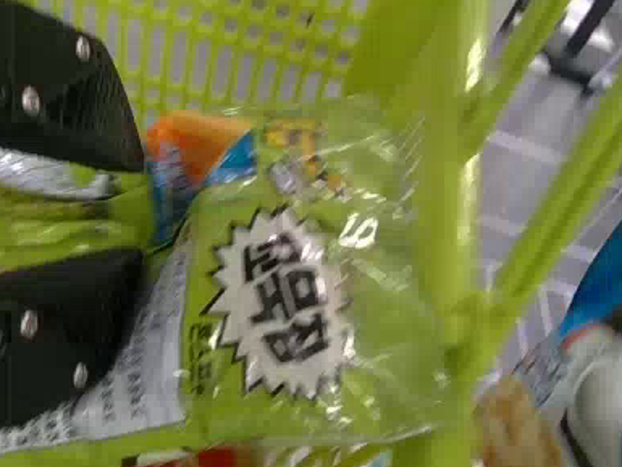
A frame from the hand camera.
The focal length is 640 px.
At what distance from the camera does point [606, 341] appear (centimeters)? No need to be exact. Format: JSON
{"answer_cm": 32}
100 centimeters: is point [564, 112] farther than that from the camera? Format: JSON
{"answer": true}
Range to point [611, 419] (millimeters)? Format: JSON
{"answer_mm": 305}
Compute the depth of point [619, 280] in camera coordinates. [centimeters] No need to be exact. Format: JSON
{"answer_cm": 34}
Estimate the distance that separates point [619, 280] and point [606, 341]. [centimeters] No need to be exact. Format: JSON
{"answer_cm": 4}
